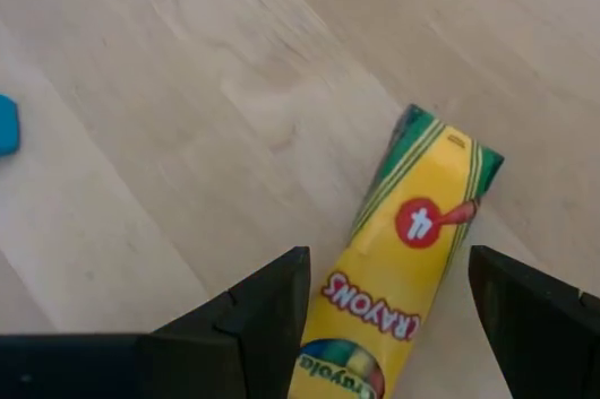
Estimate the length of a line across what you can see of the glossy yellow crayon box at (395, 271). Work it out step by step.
Physical size ~ 2.9 cm
Edge pixels: (346, 248), (436, 291)
Apparent size = sqrt((436 - 346)**2 + (291 - 248)**2) = 100 px
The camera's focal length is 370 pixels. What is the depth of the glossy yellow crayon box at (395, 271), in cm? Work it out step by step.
Depth = focal length * physical size / apparent size = 370 * 2.9 / 100 = 10.7 cm
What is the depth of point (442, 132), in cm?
11.3
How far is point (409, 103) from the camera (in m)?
0.13
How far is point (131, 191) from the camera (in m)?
0.13
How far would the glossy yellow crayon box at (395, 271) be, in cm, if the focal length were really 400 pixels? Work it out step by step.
Depth = focal length * physical size / apparent size = 400 * 2.9 / 100 = 11.6 cm
